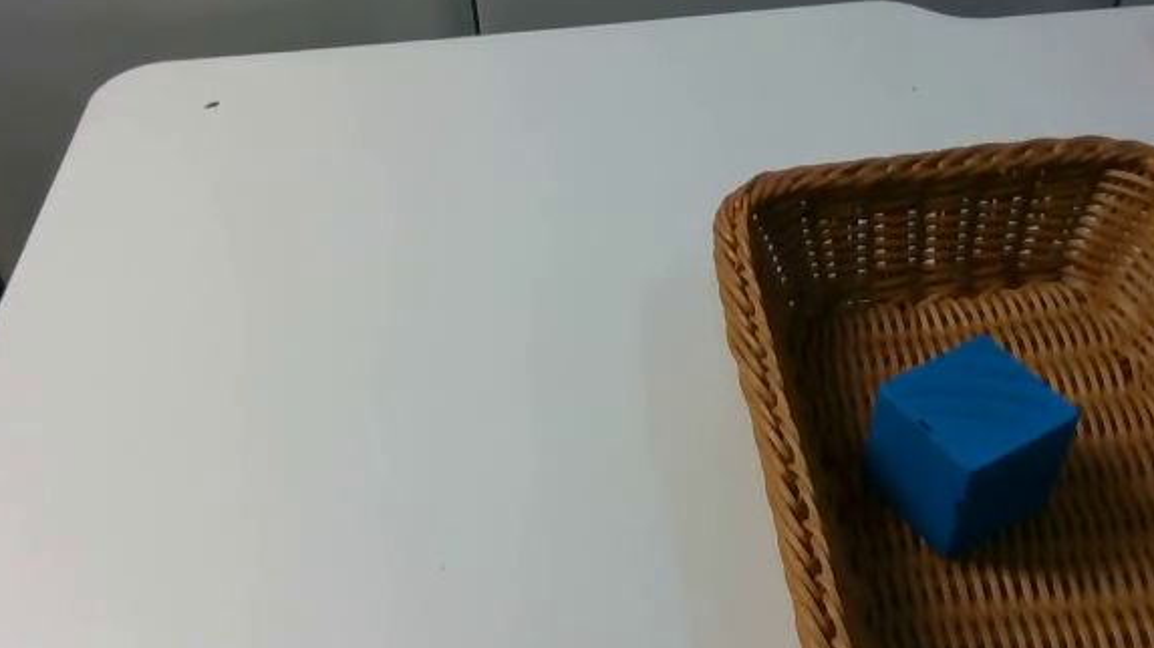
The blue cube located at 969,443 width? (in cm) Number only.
6.9
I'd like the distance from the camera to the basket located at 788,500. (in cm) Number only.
42.4
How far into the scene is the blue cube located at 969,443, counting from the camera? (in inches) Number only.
17.0
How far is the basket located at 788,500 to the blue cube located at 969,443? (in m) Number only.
0.068
